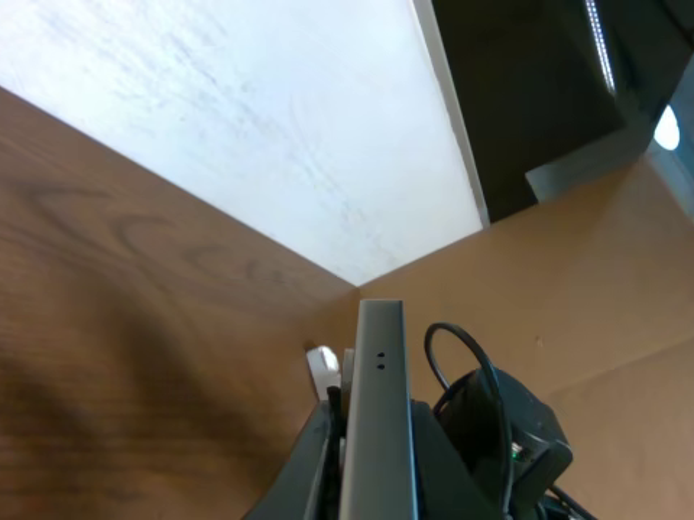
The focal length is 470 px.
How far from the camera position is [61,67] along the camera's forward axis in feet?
1.419

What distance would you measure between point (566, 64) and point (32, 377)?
0.756m

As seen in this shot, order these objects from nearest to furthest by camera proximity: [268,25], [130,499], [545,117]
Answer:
1. [130,499]
2. [268,25]
3. [545,117]

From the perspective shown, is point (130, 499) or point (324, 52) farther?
point (324, 52)

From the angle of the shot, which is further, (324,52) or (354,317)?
(354,317)

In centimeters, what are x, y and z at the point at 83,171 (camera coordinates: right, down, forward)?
(-25.5, -8.7, 47.8)

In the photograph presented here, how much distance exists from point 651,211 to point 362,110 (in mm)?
756

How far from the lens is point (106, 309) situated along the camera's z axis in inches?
16.82

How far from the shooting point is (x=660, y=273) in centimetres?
95.0

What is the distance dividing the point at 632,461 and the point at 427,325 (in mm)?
508

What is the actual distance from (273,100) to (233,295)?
0.258m

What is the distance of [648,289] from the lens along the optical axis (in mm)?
951

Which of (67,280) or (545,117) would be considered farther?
(545,117)

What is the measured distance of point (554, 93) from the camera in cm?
74.7

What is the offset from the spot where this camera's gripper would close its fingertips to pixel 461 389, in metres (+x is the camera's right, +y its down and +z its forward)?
(0.061, 0.043, 0.179)

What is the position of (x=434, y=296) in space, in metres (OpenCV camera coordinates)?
(0.216, 0.090, 1.141)

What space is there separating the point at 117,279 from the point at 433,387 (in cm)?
78.9

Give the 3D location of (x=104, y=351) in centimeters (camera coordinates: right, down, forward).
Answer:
(-20.0, 7.6, 40.6)

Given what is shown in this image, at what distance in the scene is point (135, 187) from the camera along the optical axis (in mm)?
544

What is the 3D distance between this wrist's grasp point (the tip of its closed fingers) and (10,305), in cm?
35.1

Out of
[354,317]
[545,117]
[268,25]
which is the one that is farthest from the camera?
[354,317]

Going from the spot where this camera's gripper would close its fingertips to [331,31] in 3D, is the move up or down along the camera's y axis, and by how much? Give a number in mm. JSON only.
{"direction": "up", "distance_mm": 275}

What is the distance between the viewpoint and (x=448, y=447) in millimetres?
72

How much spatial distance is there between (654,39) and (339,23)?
1.805ft

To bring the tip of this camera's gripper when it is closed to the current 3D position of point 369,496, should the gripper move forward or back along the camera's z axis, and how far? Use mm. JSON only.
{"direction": "back", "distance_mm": 30}

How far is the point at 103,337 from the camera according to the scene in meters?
0.410

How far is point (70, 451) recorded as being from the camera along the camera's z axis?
339 mm
